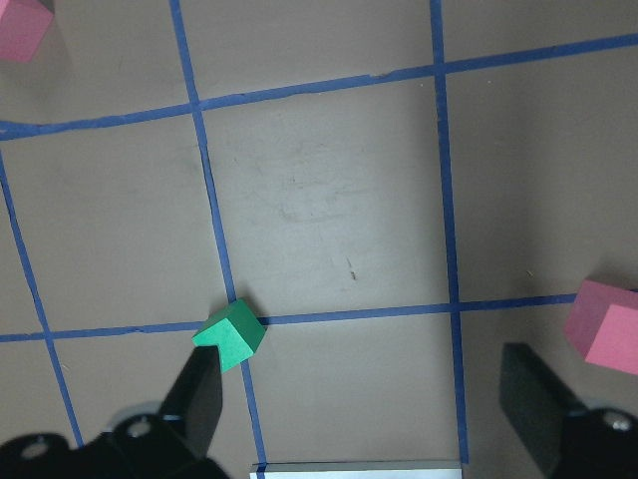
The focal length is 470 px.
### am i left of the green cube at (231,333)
no

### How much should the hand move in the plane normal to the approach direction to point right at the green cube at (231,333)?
left: 4.5 inches, down: 4.7 inches

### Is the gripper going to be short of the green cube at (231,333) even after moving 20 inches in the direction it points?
no

